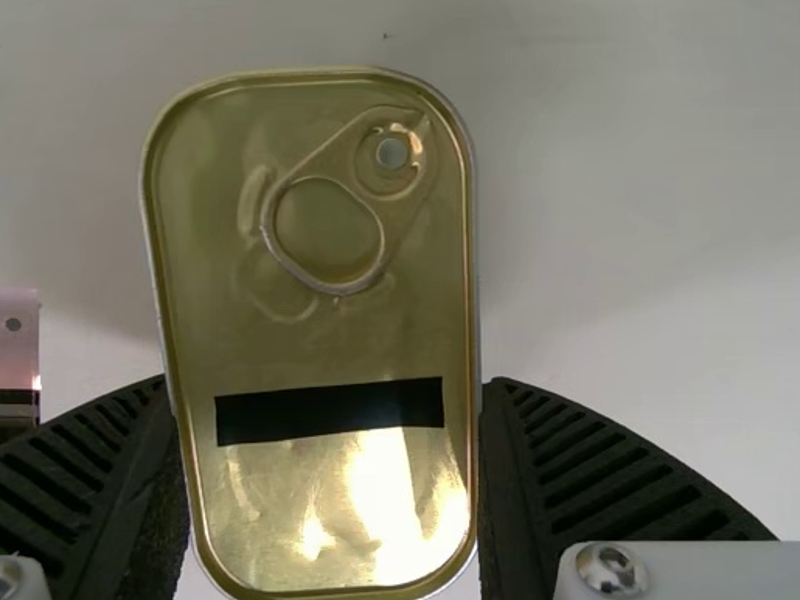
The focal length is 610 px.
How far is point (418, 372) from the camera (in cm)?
11.2
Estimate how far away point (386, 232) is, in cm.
10.7
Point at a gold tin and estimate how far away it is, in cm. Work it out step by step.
Position in the image: (309, 193)
Edge pixels: (165, 349), (475, 330)
Size in pixels = √((475 − 165)² + (349 − 330)²) = 311 px
Real size ≈ 5.7 cm
Depth = focal length × real size ÷ size in pixels = 610 × 5.7 ÷ 311 = 11.2 cm
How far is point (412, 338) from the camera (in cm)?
11.1
